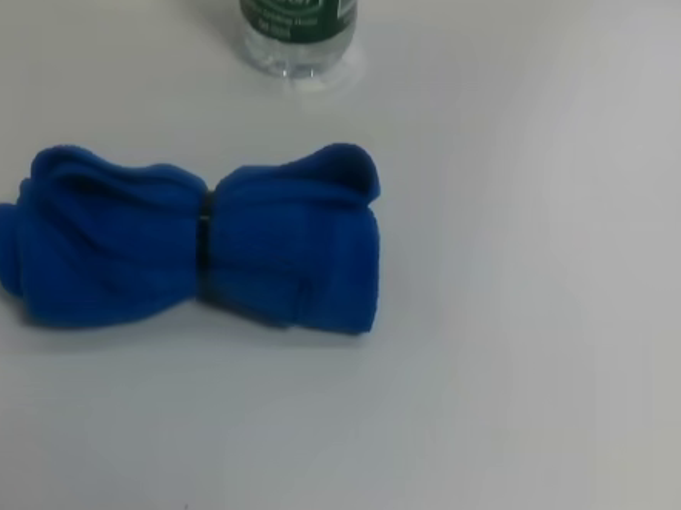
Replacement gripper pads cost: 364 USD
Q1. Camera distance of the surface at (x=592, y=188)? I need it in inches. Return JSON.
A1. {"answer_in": 18.8}

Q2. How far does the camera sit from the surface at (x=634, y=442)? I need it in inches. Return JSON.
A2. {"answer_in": 15.8}

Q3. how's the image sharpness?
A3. soft, a bit blurry

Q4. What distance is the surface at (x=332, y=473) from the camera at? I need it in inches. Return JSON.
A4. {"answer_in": 15.0}

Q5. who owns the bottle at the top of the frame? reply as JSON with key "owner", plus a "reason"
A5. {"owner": null, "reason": "can't tell from the photo"}

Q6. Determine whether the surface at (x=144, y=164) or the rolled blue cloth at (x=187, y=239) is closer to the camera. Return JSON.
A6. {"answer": "rolled blue cloth at (x=187, y=239)"}

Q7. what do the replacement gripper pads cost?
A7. 364 USD

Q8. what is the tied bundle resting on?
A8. It's lying on a plain, light-coloured surface.

